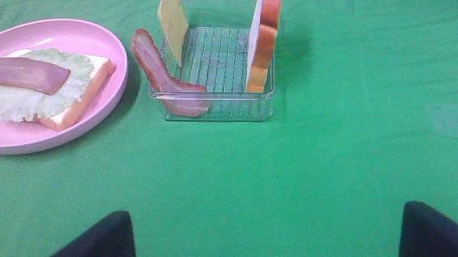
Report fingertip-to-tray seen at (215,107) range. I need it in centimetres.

34.2 cm

